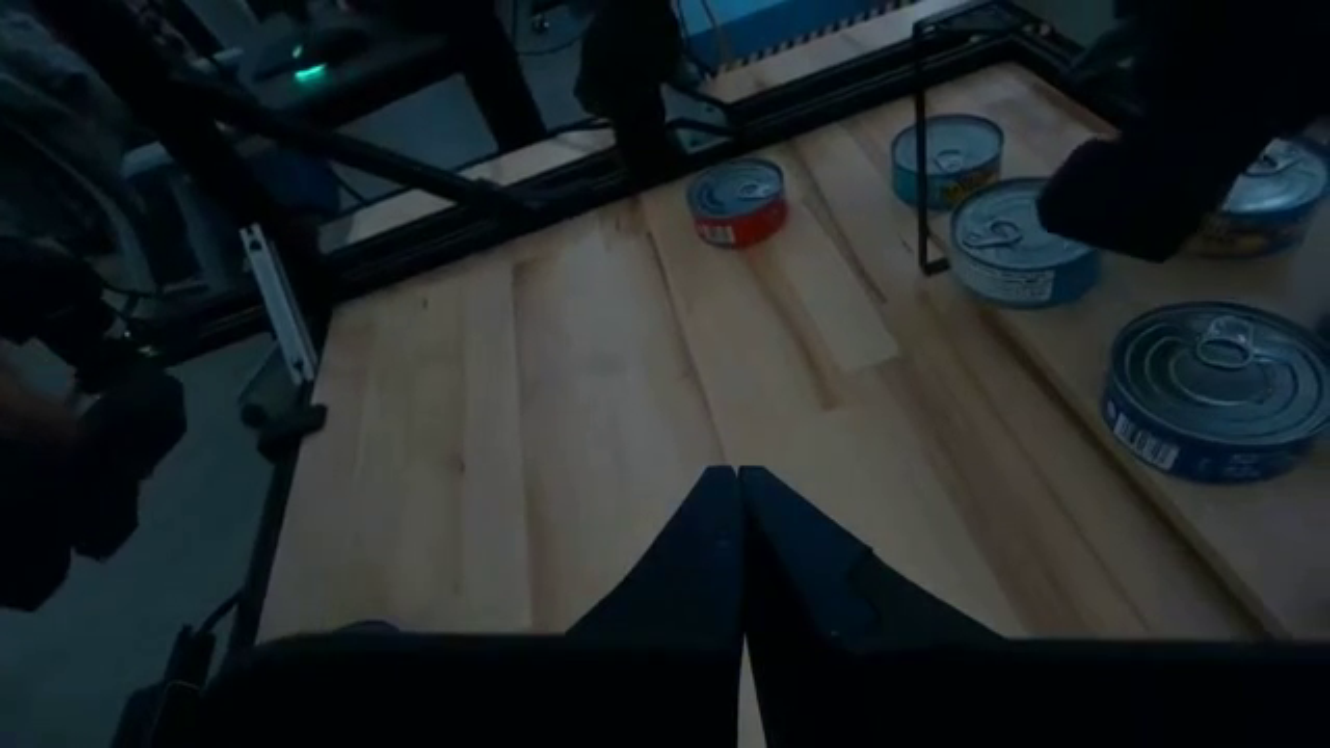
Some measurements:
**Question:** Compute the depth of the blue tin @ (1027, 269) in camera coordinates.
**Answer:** approx. 37.9 centimeters

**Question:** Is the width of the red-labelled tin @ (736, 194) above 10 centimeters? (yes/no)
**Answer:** no

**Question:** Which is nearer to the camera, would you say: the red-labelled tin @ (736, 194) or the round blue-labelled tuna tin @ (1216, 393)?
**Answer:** the round blue-labelled tuna tin

